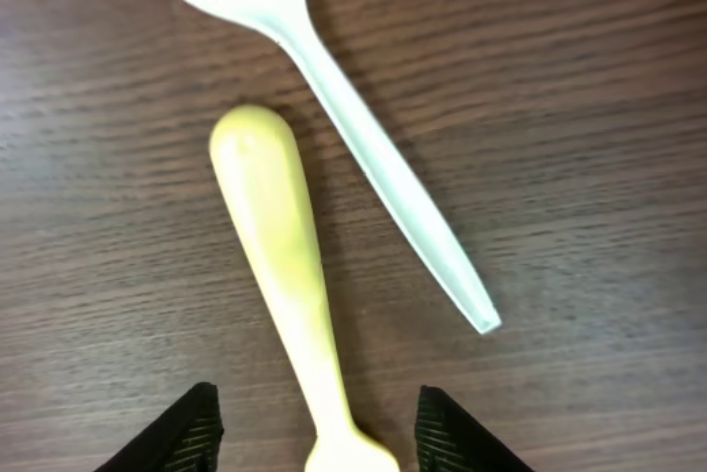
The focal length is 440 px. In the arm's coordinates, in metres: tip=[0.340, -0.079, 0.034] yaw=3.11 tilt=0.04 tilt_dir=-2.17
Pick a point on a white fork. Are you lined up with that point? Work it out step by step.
White fork: at (362, 136)
Going straight down, the gripper lands at: (314, 317)
Error right in the picture ~ 0.012 m
Error up in the picture ~ 0.049 m
Picture right, in the arm's axes = (cos(yaw), sin(yaw)) = (cos(3.11), sin(3.11)) = (-1.000, 0.032)
Picture up, in the arm's axes = (-sin(yaw), cos(yaw)) = (-0.032, -1.000)
Move = error right * picture right + error up * picture up = 0.012 * (-1.000, 0.032) + 0.049 * (-0.032, -1.000) = (-0.014, -0.049) m
Target = tip + move = (0.340, -0.079) + (-0.014, -0.049) = (0.326, -0.128) m
Distance to move = sqrt((-0.014)**2 + (-0.049)**2) = 0.051 m
Lined up (within 0.02 m)? 0.051 >= 0.02, so no
